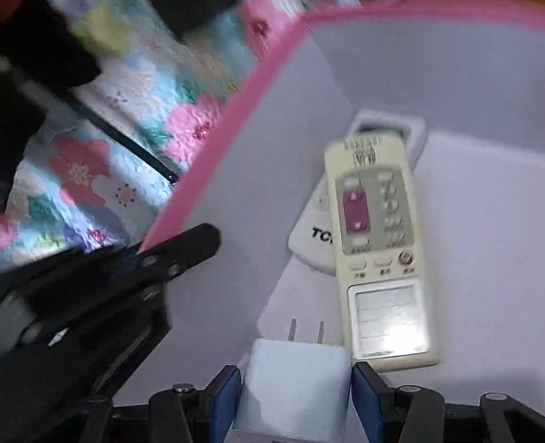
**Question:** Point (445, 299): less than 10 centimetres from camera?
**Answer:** no

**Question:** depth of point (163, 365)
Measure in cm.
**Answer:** 20.4 centimetres

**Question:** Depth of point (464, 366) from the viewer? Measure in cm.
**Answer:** 18.0 centimetres

